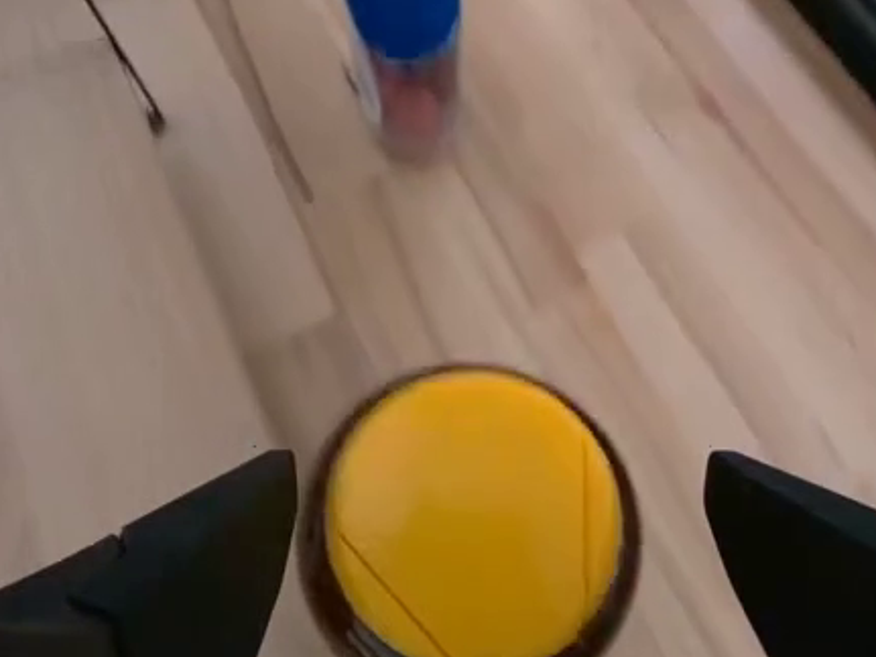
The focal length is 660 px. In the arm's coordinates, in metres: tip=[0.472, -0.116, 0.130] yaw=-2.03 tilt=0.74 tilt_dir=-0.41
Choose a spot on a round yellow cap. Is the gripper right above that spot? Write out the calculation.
Round yellow cap: pixel (472, 503)
Spot straight below the gripper: (511, 478)
Offset right in the picture ≈ -0.006 m
Offset up in the picture ≈ -0.004 m
Picture right, in the arm's axes = (cos(yaw), sin(yaw)) = (cos(-2.03), sin(-2.03)) = (-0.443, -0.896)
Picture up, in the arm's axes = (-sin(yaw), cos(yaw)) = (0.896, -0.443)
Move = offset right × picture right + offset up × picture up = -0.006 × (-0.443, -0.896) + (-0.004) × (0.896, -0.443) = (-0.001, 0.007) m
Goal = tip + move = (0.472, -0.116) + (-0.001, 0.007) = (0.471, -0.109) m
Distance to move = √((-0.001)² + 0.007²) = 0.007 m
Lined up (within 0.02 m)? 0.007 < 0.02, so yes
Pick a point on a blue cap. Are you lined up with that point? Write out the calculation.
Blue cap: pixel (403, 21)
Spot straight below the gripper: (511, 478)
Offset right in the picture ≈ -0.027 m
Offset up in the picture ≈ 0.160 m
Picture right, in the arm's axes = (cos(yaw), sin(yaw)) = (cos(-2.03), sin(-2.03)) = (-0.443, -0.896)
Picture up, in the arm's axes = (-sin(yaw), cos(yaw)) = (0.896, -0.443)
Move = offset right × picture right + offset up × picture up = -0.027 × (-0.443, -0.896) + 0.160 × (0.896, -0.443) = (0.155, -0.047) m
Goal = tip + move = (0.472, -0.116) + (0.155, -0.047) = (0.627, -0.163) m
Distance to move = √(0.155² + (-0.047)²) = 0.162 m
Lined up (within 0.02 m)? 0.162 ≥ 0.02, so no
